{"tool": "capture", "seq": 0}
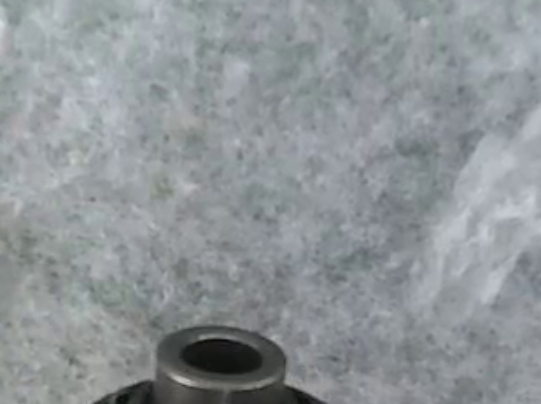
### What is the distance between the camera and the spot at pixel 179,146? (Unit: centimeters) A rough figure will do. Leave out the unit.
13

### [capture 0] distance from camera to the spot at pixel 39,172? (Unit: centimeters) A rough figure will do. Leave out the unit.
13

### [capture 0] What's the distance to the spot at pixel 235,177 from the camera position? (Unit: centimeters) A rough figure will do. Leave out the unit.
13

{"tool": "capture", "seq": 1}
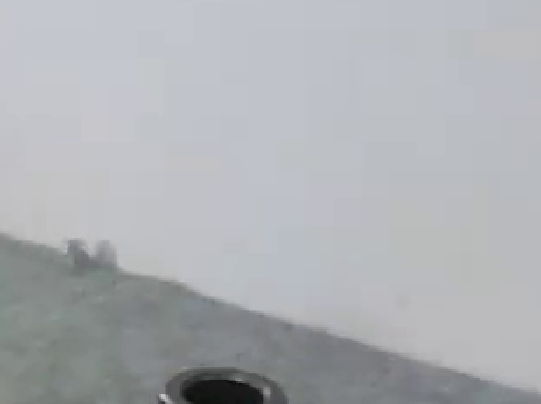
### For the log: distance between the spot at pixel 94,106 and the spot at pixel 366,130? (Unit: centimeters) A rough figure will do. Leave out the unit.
16

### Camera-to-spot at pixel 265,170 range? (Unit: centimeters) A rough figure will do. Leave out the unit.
43

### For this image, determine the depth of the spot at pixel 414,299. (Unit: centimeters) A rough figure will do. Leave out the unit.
41

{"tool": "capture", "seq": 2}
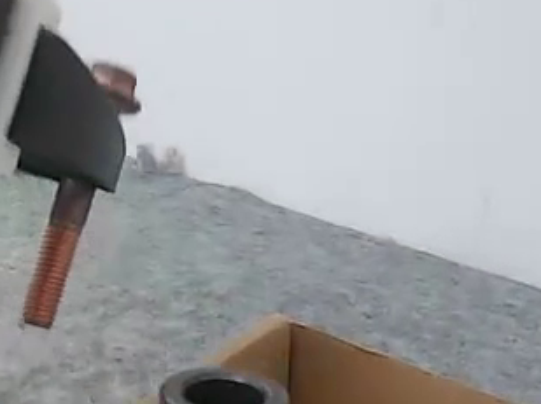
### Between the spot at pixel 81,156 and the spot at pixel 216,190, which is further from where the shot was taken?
spot at pixel 216,190

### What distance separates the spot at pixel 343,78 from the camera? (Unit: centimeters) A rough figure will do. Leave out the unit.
43

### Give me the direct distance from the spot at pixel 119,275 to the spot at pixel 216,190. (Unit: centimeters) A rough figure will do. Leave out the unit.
13

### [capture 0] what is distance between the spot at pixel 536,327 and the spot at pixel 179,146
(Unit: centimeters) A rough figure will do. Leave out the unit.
7

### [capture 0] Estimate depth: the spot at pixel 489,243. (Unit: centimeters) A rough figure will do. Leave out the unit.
13

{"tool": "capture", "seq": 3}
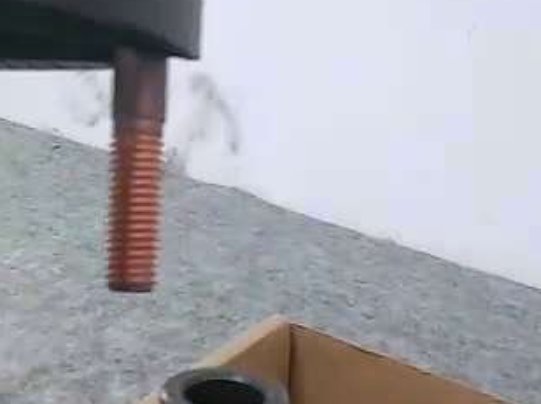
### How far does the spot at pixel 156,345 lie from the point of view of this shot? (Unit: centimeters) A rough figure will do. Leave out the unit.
30

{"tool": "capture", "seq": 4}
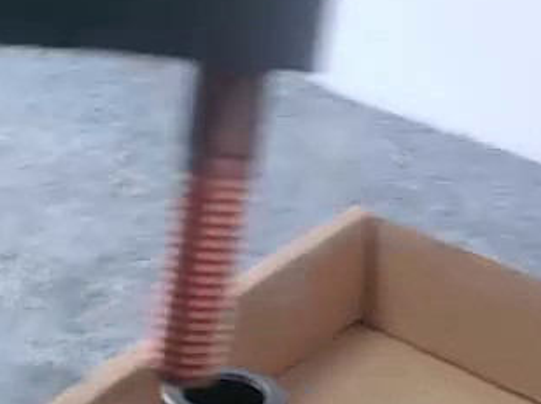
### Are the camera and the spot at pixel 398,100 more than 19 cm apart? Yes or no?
Yes.

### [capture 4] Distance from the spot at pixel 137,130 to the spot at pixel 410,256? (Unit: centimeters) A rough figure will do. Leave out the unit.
19

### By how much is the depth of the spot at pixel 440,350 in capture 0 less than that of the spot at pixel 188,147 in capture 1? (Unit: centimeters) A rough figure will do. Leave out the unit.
31

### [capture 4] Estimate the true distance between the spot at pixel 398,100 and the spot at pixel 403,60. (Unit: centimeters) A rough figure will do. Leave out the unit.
2

